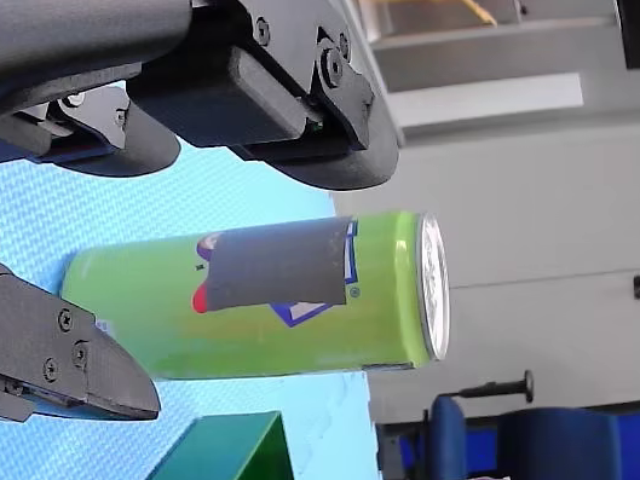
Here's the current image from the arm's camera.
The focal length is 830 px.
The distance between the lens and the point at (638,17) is 2.473m.
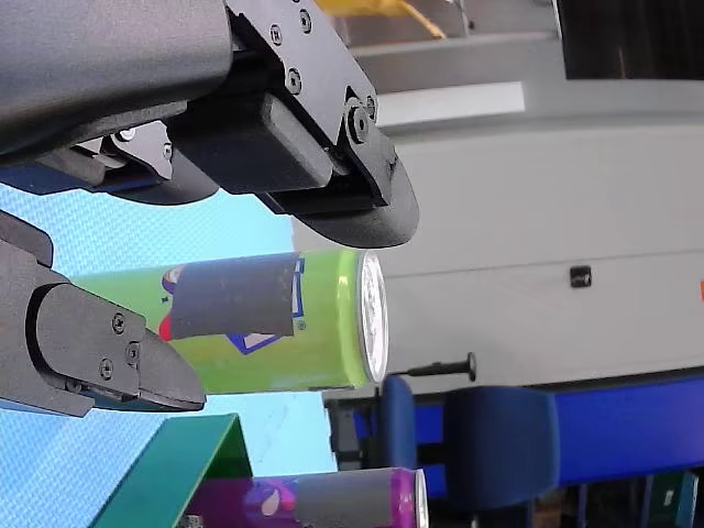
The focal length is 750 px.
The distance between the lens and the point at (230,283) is 0.285m.
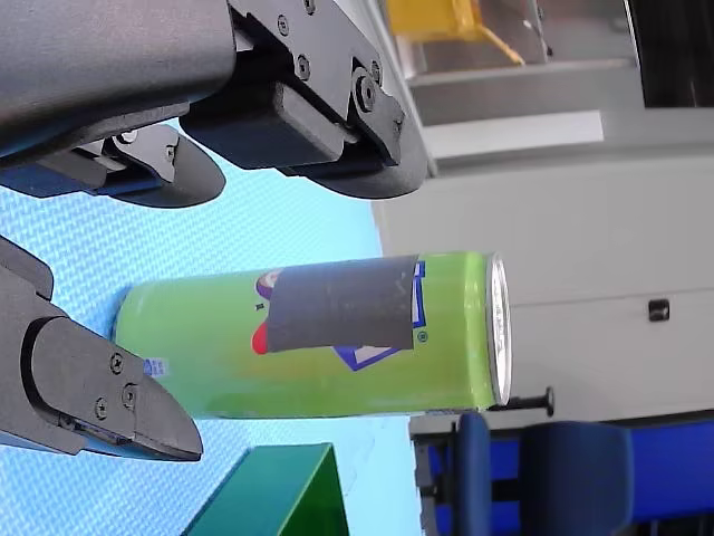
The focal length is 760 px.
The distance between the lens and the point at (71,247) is 0.255m.
